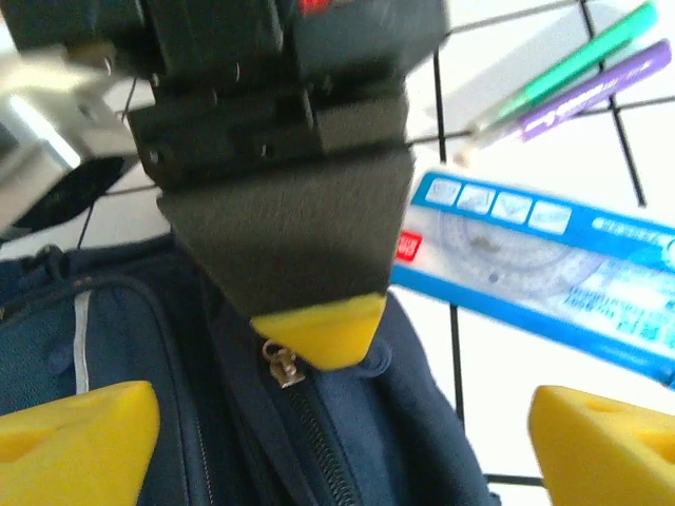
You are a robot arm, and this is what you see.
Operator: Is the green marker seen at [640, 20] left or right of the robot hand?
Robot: Right.
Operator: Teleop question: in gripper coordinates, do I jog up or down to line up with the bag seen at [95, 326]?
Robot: Down.
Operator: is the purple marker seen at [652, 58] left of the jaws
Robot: No.
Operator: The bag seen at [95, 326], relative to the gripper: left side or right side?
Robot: Left.
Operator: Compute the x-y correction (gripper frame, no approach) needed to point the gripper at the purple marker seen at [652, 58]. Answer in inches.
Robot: Right 7.1 in; up 2.7 in.
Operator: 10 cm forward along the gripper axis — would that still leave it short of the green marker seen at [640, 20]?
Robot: Yes.
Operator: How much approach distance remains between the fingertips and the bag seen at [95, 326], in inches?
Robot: About 3.4 in.
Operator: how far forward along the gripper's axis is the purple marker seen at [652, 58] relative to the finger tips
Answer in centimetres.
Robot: About 19.8 cm.
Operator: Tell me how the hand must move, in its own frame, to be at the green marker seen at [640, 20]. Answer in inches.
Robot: Right 7.2 in; up 3.5 in; forward 8.7 in.
